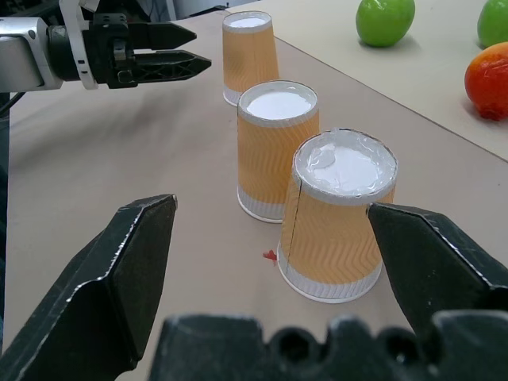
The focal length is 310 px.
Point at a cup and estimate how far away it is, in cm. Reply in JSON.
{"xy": [344, 170], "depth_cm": 16.3}
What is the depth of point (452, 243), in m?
0.067
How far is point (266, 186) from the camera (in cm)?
22.7
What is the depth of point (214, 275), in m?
0.219
